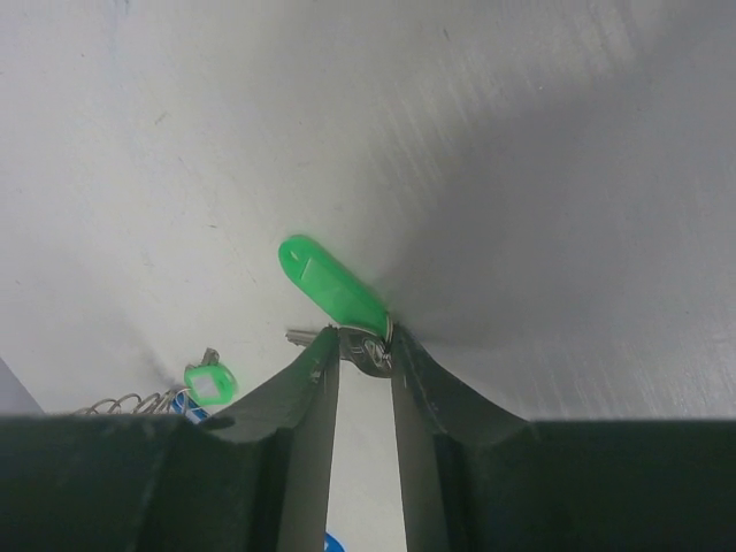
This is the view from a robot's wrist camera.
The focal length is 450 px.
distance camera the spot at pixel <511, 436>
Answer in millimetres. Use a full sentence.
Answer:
The spot at pixel <511, 436> is at a depth of 39 millimeters.
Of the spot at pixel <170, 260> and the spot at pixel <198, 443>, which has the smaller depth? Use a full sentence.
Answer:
Looking at the spot at pixel <170, 260> and the spot at pixel <198, 443>, the camera sits closer to the spot at pixel <198, 443>.
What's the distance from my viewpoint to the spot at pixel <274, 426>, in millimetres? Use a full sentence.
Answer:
The distance from the camera to the spot at pixel <274, 426> is 69 millimeters.
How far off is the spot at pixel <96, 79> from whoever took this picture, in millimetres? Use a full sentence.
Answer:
The distance between the camera and the spot at pixel <96, 79> comes out to 180 millimeters.
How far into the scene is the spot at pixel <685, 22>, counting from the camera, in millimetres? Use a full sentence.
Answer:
Seen from the camera, the spot at pixel <685, 22> lies at a depth of 79 millimeters.
